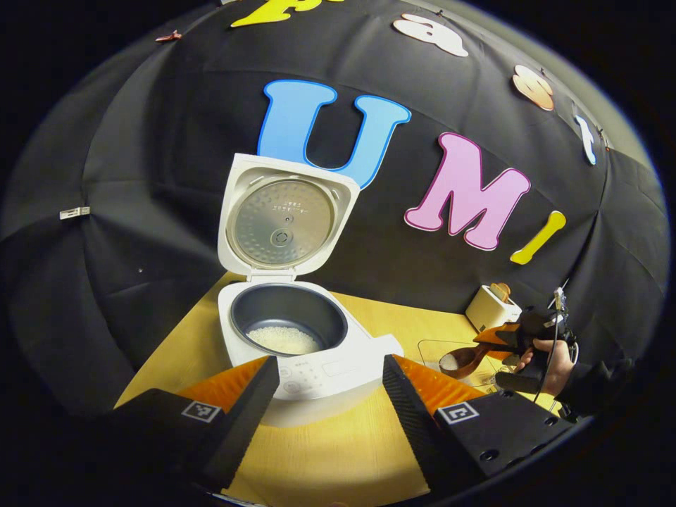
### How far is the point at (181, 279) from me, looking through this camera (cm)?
60.8 cm.

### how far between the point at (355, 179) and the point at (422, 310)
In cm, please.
61.0 cm.

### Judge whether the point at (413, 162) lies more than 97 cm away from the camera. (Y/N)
N.

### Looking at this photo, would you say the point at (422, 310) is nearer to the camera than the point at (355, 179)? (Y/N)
N.

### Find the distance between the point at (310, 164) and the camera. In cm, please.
46.7 cm.

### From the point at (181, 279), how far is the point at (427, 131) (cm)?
85.7 cm.

